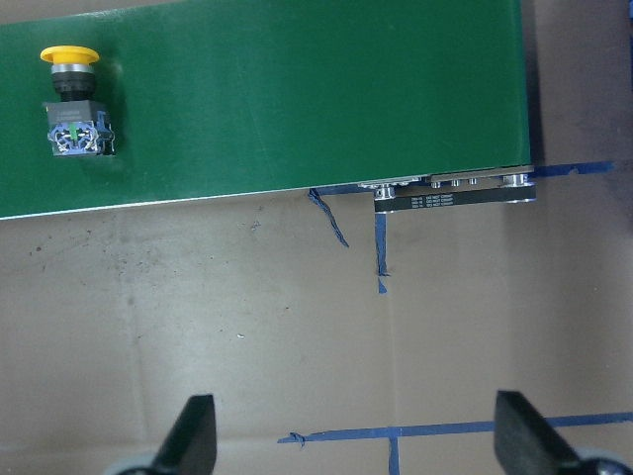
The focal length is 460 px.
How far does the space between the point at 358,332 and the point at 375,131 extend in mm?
194

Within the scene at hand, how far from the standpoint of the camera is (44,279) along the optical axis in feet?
1.470

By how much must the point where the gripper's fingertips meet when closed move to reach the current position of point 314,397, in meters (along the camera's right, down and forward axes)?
(-0.016, 0.098, 0.288)

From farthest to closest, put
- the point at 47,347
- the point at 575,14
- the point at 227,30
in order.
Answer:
the point at 47,347 → the point at 575,14 → the point at 227,30

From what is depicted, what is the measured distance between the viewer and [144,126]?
0.362 metres

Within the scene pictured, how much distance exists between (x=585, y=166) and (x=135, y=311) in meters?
0.443

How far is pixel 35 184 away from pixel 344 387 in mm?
325

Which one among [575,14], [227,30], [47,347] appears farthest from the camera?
[47,347]

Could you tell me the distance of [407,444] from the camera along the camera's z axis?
0.449m

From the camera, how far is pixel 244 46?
352 mm

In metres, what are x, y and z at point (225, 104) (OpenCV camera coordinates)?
(-0.073, -0.103, 0.357)

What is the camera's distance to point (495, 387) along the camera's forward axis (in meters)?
0.440

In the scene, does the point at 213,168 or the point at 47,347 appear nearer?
the point at 213,168

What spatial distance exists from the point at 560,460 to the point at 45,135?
0.402 meters

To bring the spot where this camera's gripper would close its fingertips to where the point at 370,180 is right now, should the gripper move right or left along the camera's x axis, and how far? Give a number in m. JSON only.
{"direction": "right", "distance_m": 0.028}

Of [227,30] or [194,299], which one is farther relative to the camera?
[194,299]

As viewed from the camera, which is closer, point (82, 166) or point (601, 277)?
point (82, 166)

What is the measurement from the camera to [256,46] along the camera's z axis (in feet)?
1.155

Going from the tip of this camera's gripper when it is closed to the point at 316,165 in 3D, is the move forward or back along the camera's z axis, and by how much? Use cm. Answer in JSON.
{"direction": "forward", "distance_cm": 19.6}

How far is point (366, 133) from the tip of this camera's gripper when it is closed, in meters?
0.239

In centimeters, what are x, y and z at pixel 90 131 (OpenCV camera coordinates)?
(-17.0, -8.0, 34.3)

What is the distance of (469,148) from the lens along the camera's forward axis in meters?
0.350

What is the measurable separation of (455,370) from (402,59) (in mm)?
286

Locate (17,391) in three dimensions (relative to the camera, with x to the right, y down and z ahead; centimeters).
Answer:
(-30.3, 15.5, 46.0)

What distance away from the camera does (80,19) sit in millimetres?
357

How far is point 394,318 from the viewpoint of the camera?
43.8cm

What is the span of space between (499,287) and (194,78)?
32.5 cm
